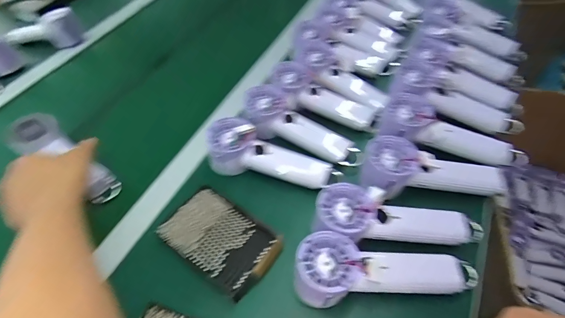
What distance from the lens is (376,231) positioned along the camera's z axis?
37.3 centimetres

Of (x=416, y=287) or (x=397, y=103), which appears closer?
(x=416, y=287)

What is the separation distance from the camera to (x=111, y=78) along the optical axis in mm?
959

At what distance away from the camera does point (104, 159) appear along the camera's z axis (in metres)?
1.039

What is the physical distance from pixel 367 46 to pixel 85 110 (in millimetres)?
824

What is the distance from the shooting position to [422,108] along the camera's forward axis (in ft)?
1.511

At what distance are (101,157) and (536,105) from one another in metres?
1.342

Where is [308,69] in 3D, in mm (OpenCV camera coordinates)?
(43, -149, 531)

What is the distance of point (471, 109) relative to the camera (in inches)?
19.42

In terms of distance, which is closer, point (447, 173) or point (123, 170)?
point (447, 173)

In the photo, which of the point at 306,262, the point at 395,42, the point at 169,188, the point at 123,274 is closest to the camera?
the point at 306,262

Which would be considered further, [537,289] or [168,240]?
[537,289]

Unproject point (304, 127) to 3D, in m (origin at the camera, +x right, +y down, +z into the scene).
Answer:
(0.033, -0.047, 0.475)

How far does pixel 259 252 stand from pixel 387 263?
0.145 m

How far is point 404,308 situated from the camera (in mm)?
351

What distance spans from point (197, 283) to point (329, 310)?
15.3cm

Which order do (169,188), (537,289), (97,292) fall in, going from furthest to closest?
1. (537,289)
2. (169,188)
3. (97,292)

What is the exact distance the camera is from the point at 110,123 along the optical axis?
3.419 feet

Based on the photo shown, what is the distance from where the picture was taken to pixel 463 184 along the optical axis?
1.338ft

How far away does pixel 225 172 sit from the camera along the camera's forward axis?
1.533 feet

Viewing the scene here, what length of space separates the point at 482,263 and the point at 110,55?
996 millimetres

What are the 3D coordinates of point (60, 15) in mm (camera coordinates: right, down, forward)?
(-493, -318, 714)

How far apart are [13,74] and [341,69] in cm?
70.5
